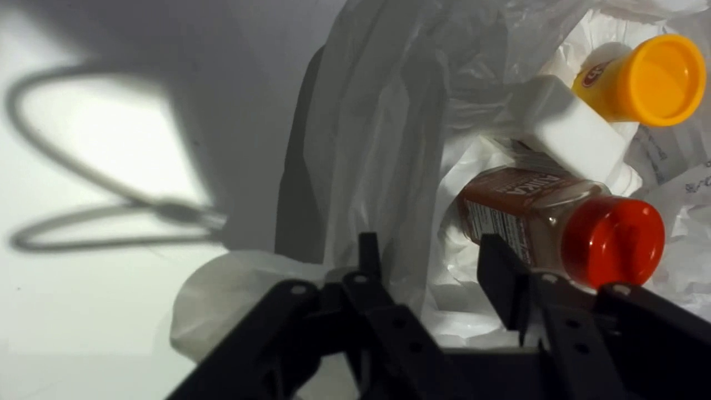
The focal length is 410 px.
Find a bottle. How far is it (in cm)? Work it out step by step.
Location: (513, 211)
Edge pixels: (463, 188), (659, 260)
Size in pixels = √((659 - 463)² + (260 - 188)²) = 209 px
True size ≈ 11.0 cm
Depth = focal length × true size / size in pixels = 410 × 11.0 / 209 = 21.6 cm
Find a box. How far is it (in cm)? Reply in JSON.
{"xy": [578, 130], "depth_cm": 22.2}
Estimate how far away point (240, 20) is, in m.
0.214
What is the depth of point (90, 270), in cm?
21.9
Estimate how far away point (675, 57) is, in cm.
22.8
